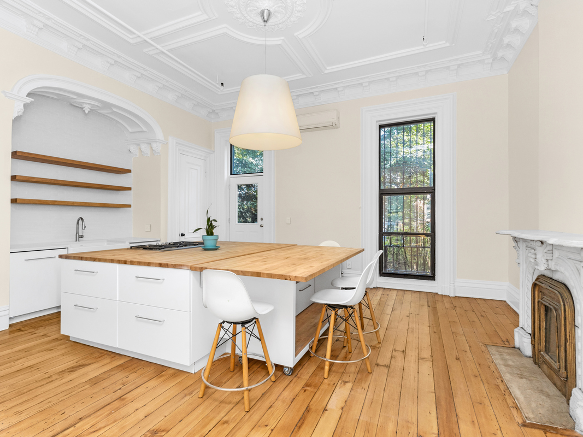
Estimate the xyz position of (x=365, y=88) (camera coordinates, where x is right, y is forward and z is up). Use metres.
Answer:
(1.12, 4.75, 1.99)

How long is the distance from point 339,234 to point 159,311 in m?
3.27

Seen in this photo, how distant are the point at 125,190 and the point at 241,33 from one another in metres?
3.05

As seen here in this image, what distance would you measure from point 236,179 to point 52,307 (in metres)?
3.36

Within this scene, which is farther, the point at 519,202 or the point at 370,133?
the point at 370,133

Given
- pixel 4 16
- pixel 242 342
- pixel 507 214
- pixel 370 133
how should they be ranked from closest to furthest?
pixel 242 342 < pixel 4 16 < pixel 507 214 < pixel 370 133

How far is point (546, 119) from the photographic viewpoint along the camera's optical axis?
8.66 feet

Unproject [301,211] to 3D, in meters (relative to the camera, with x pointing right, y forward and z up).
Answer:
(0.16, 5.19, 0.11)

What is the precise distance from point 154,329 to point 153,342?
0.10 metres

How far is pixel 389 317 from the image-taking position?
334 centimetres

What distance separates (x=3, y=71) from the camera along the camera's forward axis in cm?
299

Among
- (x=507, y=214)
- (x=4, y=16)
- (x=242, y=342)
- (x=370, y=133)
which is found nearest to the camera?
(x=242, y=342)

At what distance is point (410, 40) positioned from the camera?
3738mm

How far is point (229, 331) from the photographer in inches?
91.0

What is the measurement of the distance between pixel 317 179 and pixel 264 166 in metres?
1.03

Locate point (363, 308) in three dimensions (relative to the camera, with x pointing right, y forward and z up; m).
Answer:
(0.84, 3.65, -1.05)

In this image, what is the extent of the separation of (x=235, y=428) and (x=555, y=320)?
207 cm

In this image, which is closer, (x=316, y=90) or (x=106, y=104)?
(x=106, y=104)

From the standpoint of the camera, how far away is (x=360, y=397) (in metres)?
1.84

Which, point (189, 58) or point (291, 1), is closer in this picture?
point (291, 1)

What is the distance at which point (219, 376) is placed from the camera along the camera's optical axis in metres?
2.08

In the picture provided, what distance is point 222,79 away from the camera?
4.71 metres

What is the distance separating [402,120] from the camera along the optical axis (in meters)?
4.67
